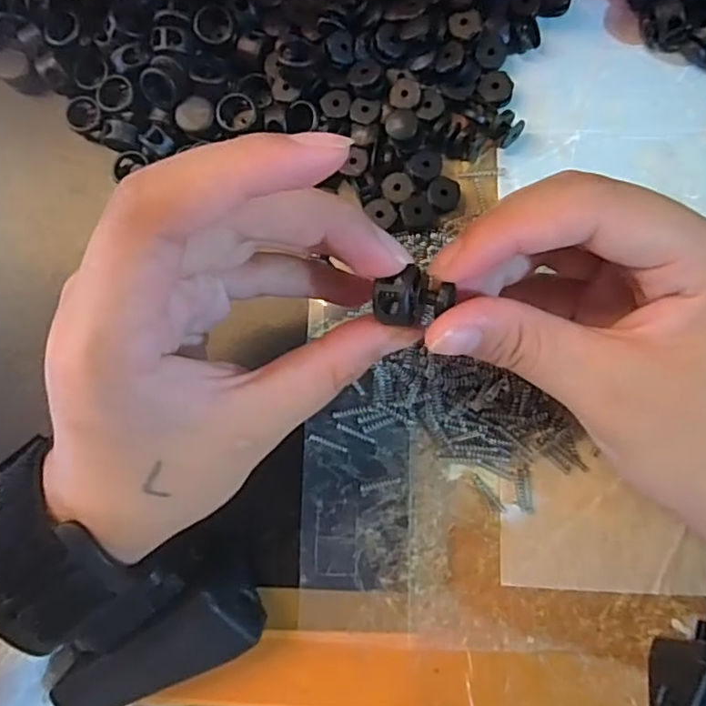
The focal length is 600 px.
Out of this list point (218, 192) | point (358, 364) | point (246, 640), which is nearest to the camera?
point (218, 192)

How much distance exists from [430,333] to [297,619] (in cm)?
14.5

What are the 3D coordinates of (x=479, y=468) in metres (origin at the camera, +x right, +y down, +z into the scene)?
(0.051, 0.044, 0.237)

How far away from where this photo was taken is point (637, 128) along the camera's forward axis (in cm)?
23.6

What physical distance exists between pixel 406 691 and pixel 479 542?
62 mm

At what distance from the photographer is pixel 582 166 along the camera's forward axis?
0.238m

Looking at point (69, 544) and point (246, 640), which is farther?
point (246, 640)

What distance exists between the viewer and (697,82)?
0.234 meters

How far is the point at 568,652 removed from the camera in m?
0.229

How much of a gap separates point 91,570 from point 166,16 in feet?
0.691

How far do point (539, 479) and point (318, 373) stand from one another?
112 mm

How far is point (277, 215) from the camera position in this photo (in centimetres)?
14.9

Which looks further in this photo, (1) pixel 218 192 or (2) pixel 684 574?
(2) pixel 684 574

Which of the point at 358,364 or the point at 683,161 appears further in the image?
the point at 683,161

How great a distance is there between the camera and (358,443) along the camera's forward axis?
24.4 centimetres

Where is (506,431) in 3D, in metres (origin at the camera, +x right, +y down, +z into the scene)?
(0.059, 0.029, 0.229)

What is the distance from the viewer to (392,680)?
236mm

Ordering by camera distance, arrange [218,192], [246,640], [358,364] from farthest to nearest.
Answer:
[246,640]
[358,364]
[218,192]

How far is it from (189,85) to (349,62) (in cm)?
6.6

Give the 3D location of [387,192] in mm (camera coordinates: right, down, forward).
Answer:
(14, -67, 239)

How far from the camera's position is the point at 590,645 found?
22.8 cm

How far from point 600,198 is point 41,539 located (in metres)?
0.179

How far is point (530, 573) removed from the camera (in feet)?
0.762
